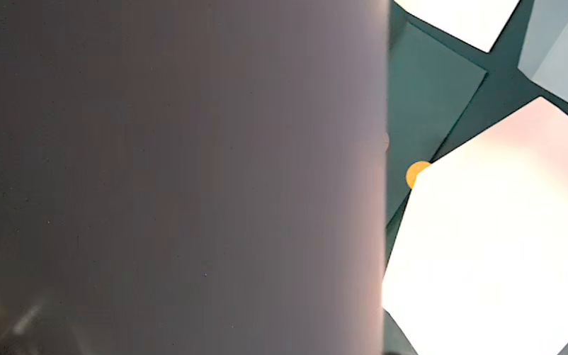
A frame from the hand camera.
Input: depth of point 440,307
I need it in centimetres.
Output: 40.4 centimetres.
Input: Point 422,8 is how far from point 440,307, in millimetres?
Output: 274 millimetres.
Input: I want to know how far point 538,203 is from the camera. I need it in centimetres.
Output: 35.6 centimetres.
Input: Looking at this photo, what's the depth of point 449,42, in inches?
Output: 17.3 inches.
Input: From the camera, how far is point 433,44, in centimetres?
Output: 45.1 centimetres.
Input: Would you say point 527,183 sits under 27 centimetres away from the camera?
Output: No.
